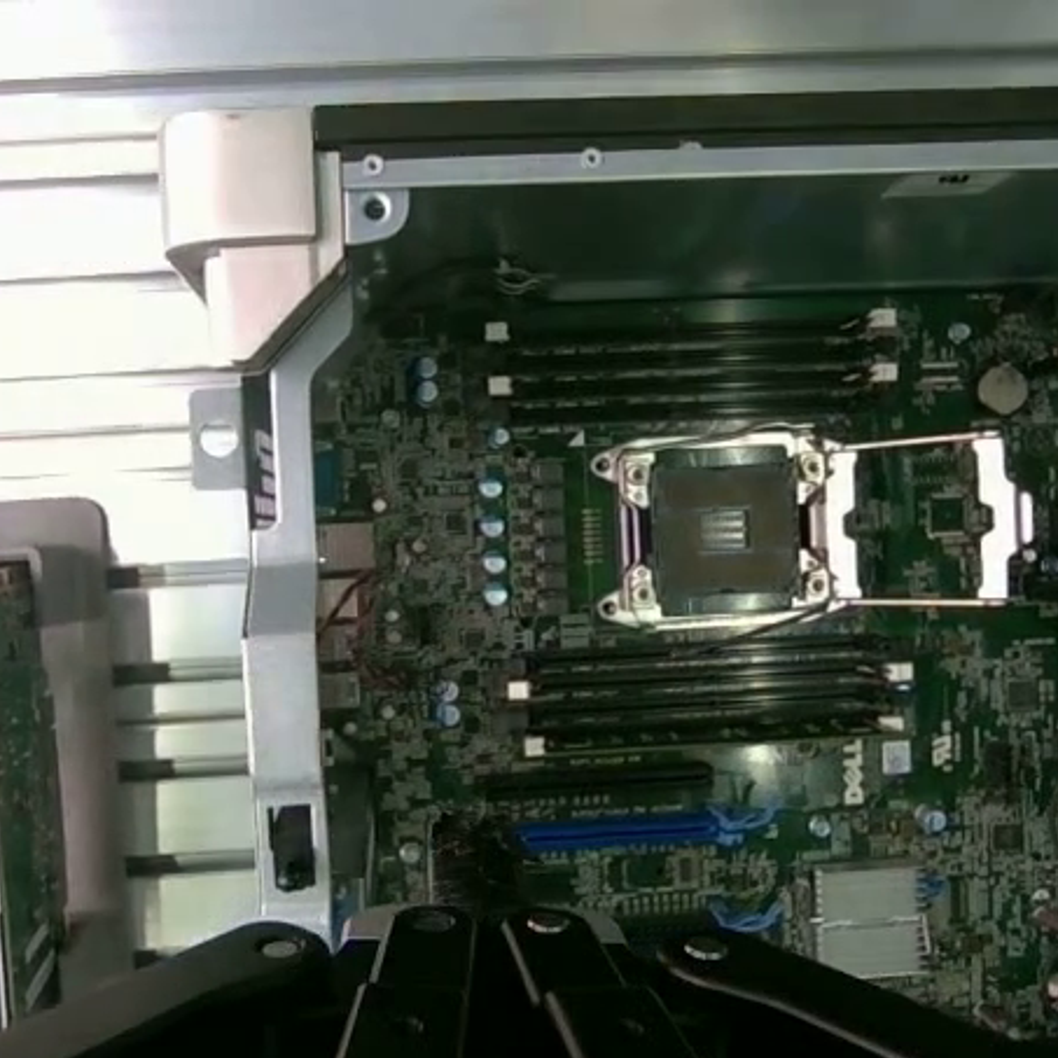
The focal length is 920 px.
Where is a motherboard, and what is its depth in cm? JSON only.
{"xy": [694, 589], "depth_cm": 36.1}
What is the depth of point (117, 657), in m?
0.38
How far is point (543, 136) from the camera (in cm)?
20.8
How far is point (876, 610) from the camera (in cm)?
36.4
